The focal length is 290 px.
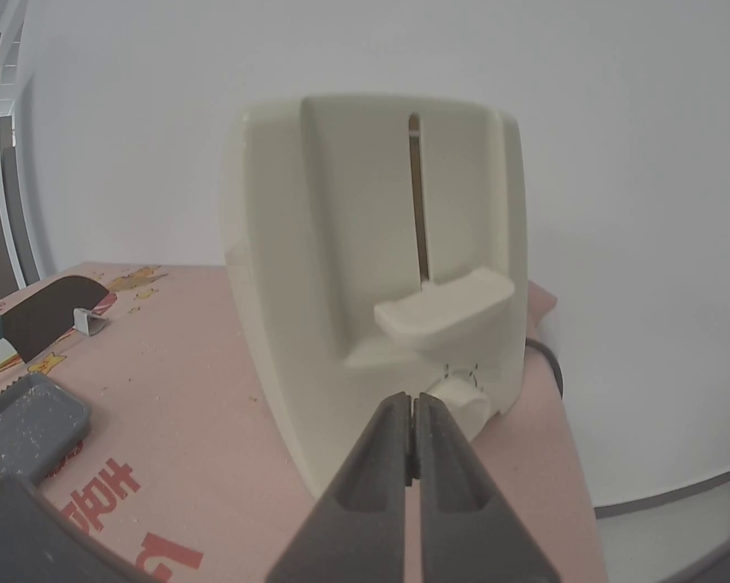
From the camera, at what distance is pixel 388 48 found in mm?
281

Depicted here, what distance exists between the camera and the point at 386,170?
0.280ft

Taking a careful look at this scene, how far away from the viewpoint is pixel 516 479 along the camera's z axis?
0.12 meters

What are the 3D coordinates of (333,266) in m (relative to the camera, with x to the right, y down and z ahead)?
(-0.010, -0.007, 0.087)

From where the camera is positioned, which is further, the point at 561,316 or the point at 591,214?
the point at 561,316

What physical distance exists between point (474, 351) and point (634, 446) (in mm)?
558

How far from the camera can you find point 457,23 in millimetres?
241

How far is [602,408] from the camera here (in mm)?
365

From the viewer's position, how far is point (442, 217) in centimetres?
9.8

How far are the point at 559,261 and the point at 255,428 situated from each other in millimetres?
370

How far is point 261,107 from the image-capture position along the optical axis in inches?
2.66

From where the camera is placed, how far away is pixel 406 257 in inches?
3.81

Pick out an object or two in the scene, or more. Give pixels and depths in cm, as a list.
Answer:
- lever (438, 313): 8.8 cm
- round dial (460, 395): 10.4 cm

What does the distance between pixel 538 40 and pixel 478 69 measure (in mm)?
84

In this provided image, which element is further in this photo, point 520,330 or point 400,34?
point 400,34

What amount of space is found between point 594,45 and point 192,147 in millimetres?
620

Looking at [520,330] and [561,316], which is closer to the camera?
[520,330]

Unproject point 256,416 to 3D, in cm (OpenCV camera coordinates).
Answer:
(-7.2, 8.2, 18.2)
